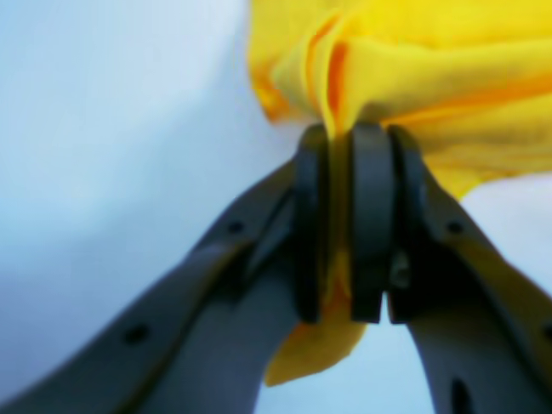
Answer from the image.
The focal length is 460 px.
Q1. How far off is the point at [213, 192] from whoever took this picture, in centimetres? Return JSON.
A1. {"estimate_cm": 20.1}

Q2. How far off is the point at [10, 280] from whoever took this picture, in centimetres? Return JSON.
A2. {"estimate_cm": 25.8}

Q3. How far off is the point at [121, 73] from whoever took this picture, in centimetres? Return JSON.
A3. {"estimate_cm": 21.7}

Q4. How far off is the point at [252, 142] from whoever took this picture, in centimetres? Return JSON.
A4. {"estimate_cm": 19.0}

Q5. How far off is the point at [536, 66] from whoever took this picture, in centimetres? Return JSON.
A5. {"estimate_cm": 12.0}

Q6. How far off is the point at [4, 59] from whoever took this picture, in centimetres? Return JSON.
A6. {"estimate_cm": 24.7}

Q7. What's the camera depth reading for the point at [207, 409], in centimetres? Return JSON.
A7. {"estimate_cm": 7.3}

